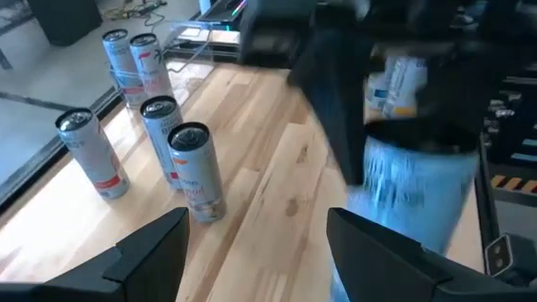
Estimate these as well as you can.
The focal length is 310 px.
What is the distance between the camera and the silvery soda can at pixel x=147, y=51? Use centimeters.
59.9 centimeters.
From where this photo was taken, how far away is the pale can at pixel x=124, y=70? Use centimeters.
65.2 centimeters.
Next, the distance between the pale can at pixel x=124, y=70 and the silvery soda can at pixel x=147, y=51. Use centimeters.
8.7 centimeters.
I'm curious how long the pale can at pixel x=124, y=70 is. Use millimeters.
160 millimeters.
